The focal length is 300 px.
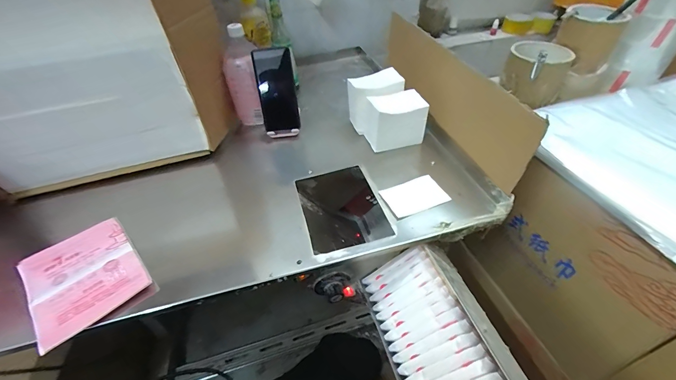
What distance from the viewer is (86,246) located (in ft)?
1.469

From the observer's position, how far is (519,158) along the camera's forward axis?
0.418m

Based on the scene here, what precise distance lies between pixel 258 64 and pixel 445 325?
57.6 centimetres

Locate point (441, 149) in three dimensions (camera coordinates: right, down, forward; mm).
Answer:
(204, -81, 603)

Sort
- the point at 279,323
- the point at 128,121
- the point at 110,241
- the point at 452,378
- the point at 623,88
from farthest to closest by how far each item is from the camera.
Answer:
the point at 279,323, the point at 623,88, the point at 128,121, the point at 110,241, the point at 452,378

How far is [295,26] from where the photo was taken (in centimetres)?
84.2

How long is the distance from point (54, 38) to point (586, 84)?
3.225 ft

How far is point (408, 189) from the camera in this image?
526mm

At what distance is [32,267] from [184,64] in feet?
1.304

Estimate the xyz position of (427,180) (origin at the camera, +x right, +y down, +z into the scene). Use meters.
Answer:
(0.156, -0.017, 0.532)

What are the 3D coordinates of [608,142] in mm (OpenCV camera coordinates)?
(437, -77, 492)

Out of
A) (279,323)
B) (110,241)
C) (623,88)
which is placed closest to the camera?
(110,241)

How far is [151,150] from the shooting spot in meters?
0.574

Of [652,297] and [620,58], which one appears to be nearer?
[652,297]

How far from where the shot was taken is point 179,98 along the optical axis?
53.0 centimetres

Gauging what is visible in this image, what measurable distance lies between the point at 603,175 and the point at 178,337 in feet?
3.855

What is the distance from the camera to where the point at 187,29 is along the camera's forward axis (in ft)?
1.695

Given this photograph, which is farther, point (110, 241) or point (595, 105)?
point (595, 105)

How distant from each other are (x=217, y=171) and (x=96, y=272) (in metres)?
0.287

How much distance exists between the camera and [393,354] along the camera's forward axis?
1.411ft

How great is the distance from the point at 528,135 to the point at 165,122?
0.586 m

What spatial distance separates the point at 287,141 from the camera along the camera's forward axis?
2.183 ft

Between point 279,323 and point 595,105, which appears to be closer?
point 595,105
